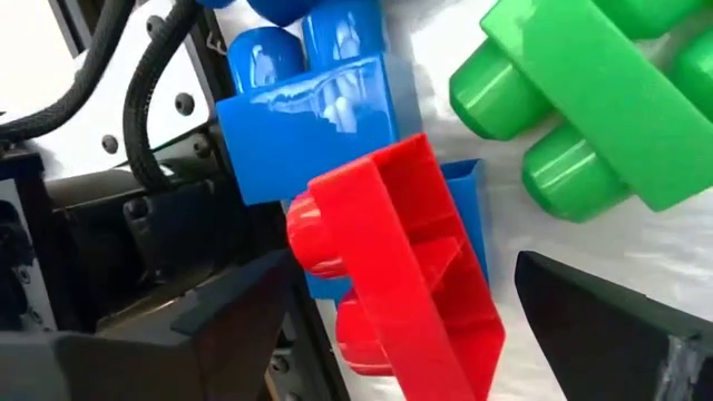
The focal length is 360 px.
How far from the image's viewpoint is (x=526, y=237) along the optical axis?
0.127 m

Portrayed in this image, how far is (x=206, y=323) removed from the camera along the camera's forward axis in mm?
63

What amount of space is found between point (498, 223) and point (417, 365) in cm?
7.3

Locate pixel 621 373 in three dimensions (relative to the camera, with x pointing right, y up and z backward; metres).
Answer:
(0.049, -0.031, -0.066)

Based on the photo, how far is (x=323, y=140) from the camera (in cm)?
10.7

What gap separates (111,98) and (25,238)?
0.097 metres

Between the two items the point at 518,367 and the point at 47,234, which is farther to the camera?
the point at 518,367

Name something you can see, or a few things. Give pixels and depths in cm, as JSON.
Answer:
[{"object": "blue block", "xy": [312, 123], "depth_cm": 10.6}, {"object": "red block", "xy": [401, 267], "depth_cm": 6.9}]

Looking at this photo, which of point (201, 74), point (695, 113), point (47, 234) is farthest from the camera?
point (201, 74)

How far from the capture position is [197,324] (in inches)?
2.43

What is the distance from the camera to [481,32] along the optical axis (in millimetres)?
116

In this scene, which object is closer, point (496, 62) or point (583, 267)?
point (496, 62)

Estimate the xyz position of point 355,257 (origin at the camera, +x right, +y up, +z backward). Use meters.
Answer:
(-0.001, -0.011, -0.071)

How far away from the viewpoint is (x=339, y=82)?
0.328ft

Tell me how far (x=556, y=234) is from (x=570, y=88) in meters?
0.060

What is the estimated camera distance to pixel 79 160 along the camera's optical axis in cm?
19.6

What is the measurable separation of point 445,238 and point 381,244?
0.027 m

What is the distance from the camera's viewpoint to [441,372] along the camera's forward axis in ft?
0.234
